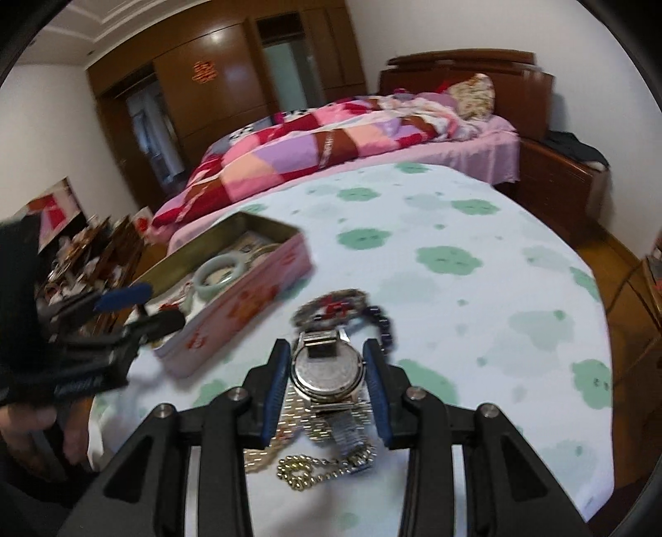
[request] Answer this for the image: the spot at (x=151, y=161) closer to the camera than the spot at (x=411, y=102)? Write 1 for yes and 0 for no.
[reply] 0
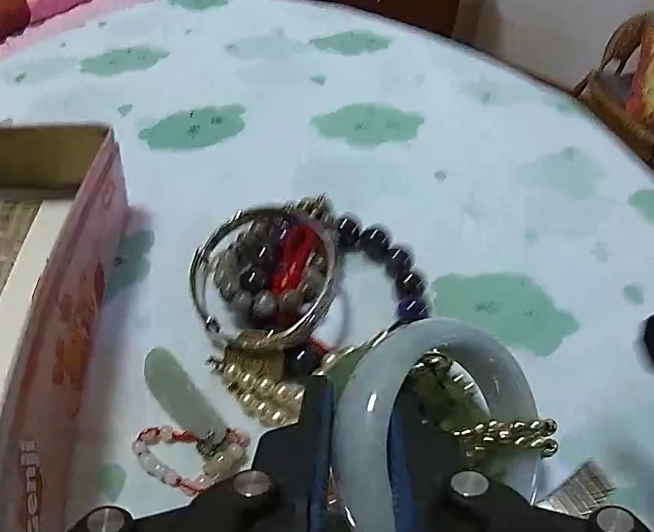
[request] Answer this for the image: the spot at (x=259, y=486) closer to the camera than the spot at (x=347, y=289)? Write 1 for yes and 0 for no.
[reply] 1
